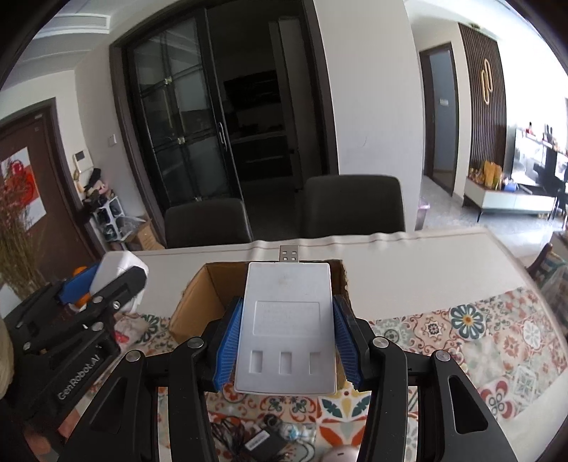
Between the flat white USB hub at (288, 323) and point (160, 139), what's closest to the camera? The flat white USB hub at (288, 323).
If I'm looking through this camera, how far away is point (412, 168), in millimetres? 1245 millimeters.
What's the distance to point (305, 69) from the camera position, in millimetres? 1113 millimeters.
Tell me how far into the scene point (168, 80) sits, measured from the camera. (Unit: millimetres) 1074 millimeters.
How far does point (432, 125) lie from the point of view of this shot, in millimetres? 2500 millimeters.
